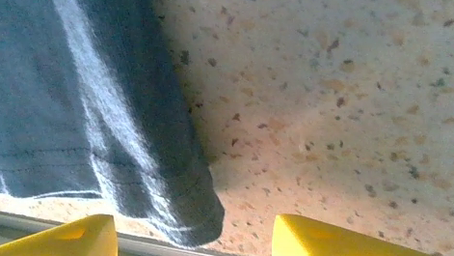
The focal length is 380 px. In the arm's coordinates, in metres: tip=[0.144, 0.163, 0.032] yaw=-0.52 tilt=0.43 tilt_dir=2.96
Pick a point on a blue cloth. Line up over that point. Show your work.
Blue cloth: at (27, 80)
Going straight down, the gripper lands at: (227, 165)
Error right in the picture: about -0.068 m
Error up in the picture: about 0.015 m
Picture right, in the arm's axes = (cos(yaw), sin(yaw)) = (cos(-0.52), sin(-0.52)) = (0.868, -0.497)
Picture up, in the arm's axes = (-sin(yaw), cos(yaw)) = (0.497, 0.868)
Move = error right * picture right + error up * picture up = -0.068 * (0.868, -0.497) + 0.015 * (0.497, 0.868) = (-0.052, 0.047) m
New position = tip + move = (0.144, 0.163) + (-0.052, 0.047) = (0.092, 0.210) m
Length of the move = sqrt((-0.052)^2 + 0.047^2) = 0.070 m
Lined up before moving (within 0.02 m)? 0.070 >= 0.02, so no
